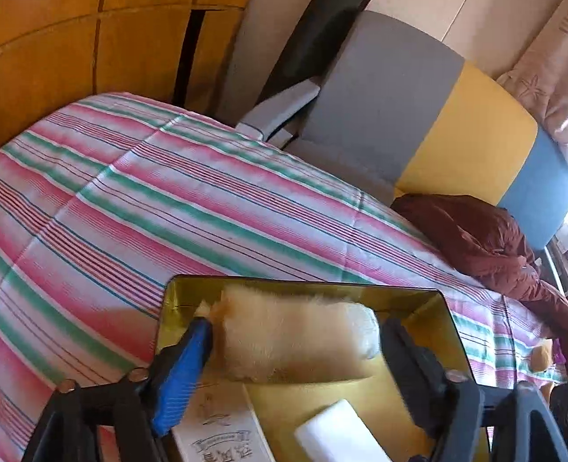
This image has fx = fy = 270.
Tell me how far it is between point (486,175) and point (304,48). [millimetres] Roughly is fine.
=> 762 mm.
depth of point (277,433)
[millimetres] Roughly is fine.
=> 169 mm.
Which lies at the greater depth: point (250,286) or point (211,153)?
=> Point (211,153).
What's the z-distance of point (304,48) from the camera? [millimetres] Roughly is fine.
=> 788 mm.
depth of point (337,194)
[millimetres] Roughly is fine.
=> 394 mm.
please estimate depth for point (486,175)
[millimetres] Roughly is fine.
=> 735 mm.
